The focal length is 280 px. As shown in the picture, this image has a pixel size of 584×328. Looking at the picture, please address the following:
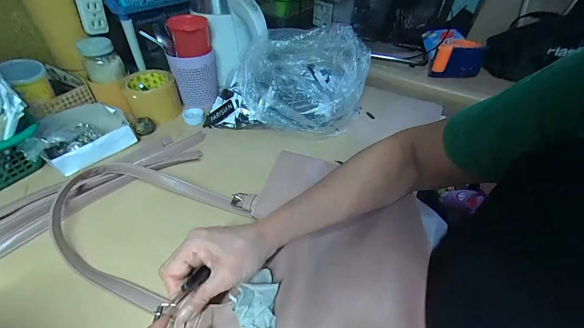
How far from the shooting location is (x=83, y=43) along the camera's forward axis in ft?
1.750

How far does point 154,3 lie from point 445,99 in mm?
807

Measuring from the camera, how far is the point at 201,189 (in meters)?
0.435

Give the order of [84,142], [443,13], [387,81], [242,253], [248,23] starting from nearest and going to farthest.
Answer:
[242,253] → [84,142] → [248,23] → [387,81] → [443,13]

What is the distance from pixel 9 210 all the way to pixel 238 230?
0.375 meters

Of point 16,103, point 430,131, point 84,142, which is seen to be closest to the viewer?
point 430,131

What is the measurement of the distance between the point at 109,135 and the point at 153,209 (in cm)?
17.3

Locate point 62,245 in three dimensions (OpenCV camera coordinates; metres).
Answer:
(-0.292, 0.104, 0.350)

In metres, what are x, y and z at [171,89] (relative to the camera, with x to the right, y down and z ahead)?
(-0.252, -0.156, 0.577)

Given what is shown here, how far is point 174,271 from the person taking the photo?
10.44 inches

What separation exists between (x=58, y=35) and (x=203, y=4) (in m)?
0.287

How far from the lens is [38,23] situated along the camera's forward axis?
0.526 meters

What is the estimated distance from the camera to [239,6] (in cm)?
54.9

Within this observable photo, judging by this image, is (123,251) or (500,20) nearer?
(123,251)

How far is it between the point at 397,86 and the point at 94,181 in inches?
30.82

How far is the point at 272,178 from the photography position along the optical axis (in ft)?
1.336

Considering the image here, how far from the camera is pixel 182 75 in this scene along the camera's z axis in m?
0.569

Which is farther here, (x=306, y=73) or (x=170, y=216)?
(x=306, y=73)

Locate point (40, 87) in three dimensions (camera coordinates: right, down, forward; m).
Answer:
(-0.453, -0.137, 0.496)

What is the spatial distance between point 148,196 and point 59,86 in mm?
394

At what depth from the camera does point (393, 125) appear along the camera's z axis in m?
0.705

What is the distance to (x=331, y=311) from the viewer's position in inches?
11.85

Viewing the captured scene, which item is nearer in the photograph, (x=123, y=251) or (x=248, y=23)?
(x=123, y=251)
